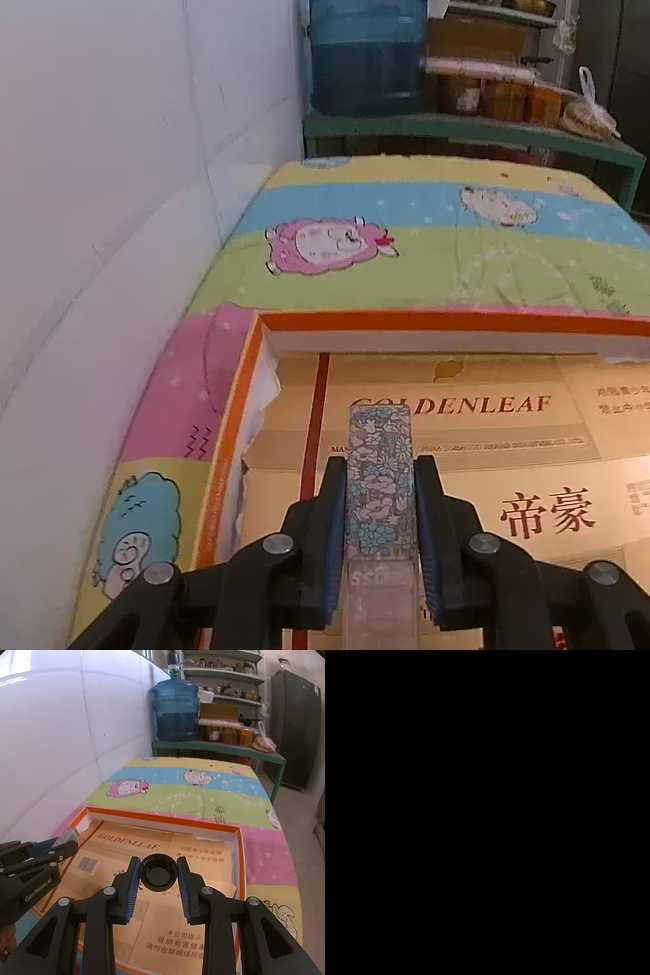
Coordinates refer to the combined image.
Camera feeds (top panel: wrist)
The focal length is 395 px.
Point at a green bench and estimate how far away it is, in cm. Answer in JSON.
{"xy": [477, 126], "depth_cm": 70.7}
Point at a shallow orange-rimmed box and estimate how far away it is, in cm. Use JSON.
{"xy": [470, 322], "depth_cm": 22.6}
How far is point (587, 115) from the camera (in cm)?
69.7
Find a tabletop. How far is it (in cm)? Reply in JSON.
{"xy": [451, 257], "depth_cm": 32.7}
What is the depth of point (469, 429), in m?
0.204
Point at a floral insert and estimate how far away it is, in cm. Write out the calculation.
Pixel: (378, 483)
Edges: (348, 481), (413, 481)
Apparent size = 413 − 348 = 65 px
True size ≈ 1.9 cm
Distance = focal length × true size ÷ apparent size = 395 × 1.9 ÷ 65 = 11.5 cm
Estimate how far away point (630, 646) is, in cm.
4.5
